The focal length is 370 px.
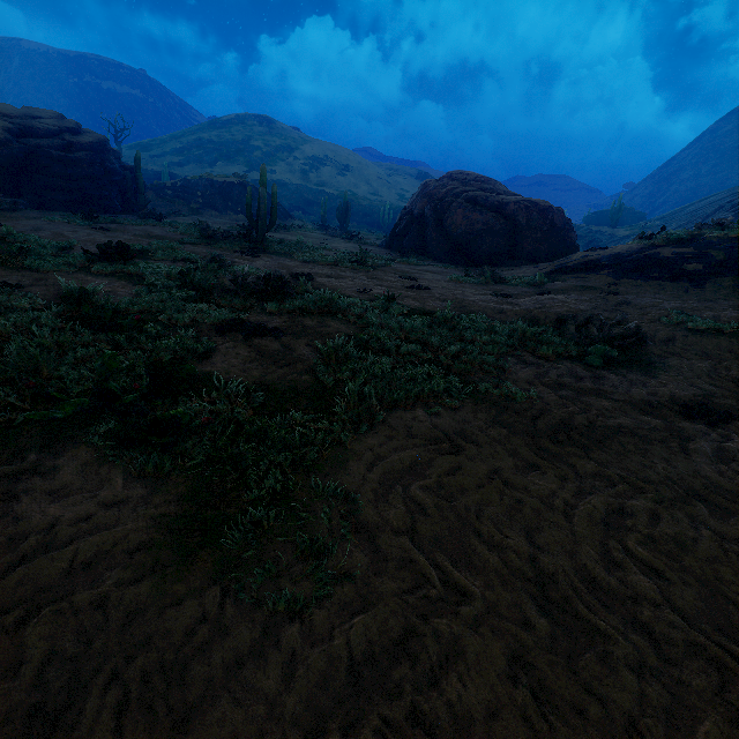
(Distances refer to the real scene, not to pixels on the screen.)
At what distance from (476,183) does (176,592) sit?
22033 millimetres

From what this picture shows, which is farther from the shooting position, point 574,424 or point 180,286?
point 180,286

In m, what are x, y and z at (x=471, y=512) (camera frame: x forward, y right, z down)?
(2.44, 0.68, 0.94)

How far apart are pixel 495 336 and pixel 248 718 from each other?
5.83 m

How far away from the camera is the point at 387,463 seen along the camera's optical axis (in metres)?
2.80

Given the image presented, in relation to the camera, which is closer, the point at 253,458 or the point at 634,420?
the point at 253,458

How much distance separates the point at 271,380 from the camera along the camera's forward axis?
3.89 m

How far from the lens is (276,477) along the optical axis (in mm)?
2484

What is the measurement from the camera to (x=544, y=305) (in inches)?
354

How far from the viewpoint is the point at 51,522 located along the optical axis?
1965 mm

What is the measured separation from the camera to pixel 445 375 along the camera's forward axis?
464 centimetres

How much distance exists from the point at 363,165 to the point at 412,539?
86685 mm

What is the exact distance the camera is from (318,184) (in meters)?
62.8

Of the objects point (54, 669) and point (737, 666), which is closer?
point (54, 669)

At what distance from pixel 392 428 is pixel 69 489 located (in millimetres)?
2282

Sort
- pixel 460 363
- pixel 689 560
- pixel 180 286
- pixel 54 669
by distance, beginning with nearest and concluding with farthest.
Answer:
pixel 54 669
pixel 689 560
pixel 460 363
pixel 180 286

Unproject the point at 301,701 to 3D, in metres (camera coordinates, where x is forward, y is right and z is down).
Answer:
(1.39, -0.25, 1.25)

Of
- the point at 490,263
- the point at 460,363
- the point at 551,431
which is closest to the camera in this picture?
the point at 551,431

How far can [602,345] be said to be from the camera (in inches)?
230

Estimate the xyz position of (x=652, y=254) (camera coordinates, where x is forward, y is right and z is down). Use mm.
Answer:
(12203, 9362, -3794)

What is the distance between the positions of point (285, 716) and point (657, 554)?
2.32m

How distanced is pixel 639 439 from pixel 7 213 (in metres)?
21.5

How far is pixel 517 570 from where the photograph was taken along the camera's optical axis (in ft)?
6.73
